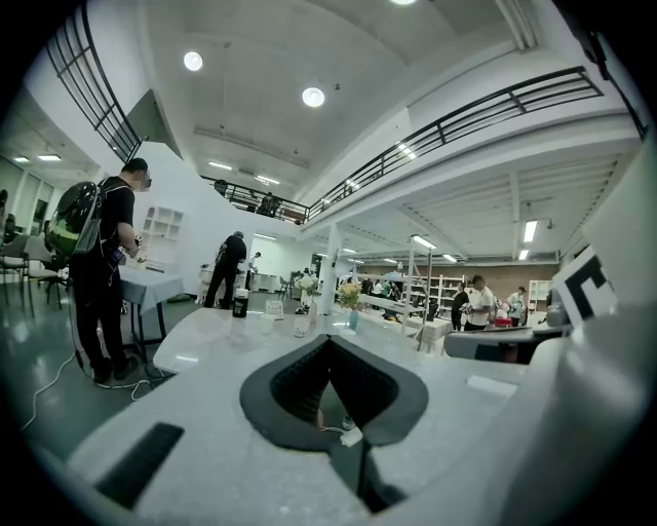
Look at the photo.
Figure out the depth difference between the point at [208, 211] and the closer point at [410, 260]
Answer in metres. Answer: Looks like 1.05m.
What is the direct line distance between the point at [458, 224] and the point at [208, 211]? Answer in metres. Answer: Around 5.88m.
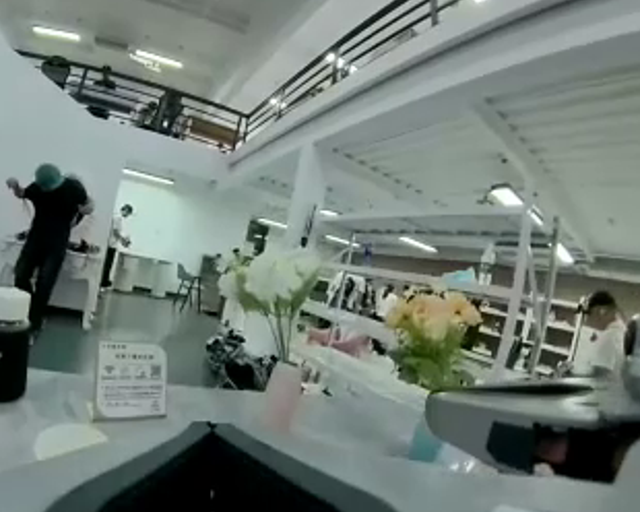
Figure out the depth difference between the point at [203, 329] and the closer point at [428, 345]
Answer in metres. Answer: Looks like 3.36m.
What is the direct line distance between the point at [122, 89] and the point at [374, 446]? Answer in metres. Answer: Around 5.46m.
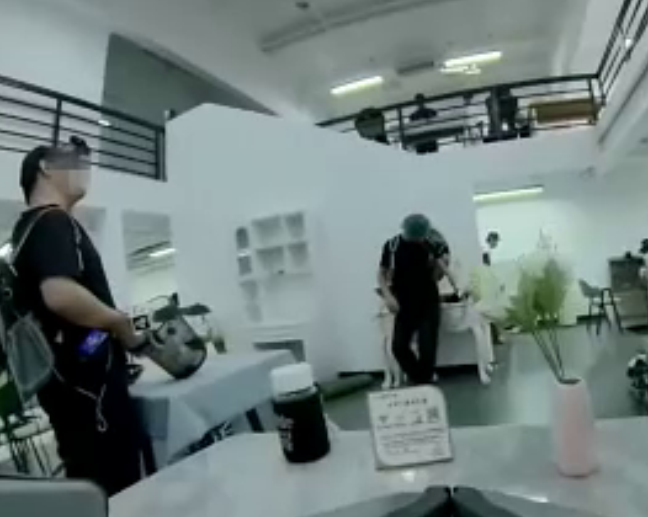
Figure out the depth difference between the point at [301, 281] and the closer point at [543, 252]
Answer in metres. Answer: Looks like 3.56m.
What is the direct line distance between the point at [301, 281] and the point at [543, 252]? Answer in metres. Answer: Around 3.60m.
